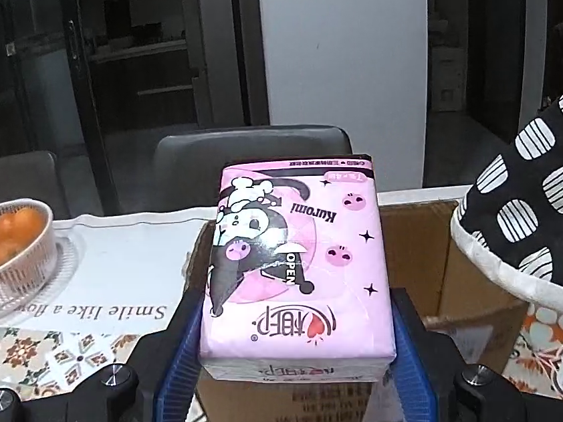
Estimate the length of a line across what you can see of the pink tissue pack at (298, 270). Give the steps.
Physical span ≈ 4.8 cm
Endpoints: (209, 273), (385, 268)
Apparent span = sqrt((385 - 209)^2 + (273 - 268)^2) = 176 px
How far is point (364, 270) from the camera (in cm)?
10.7
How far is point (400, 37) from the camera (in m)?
1.357
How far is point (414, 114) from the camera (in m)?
1.489
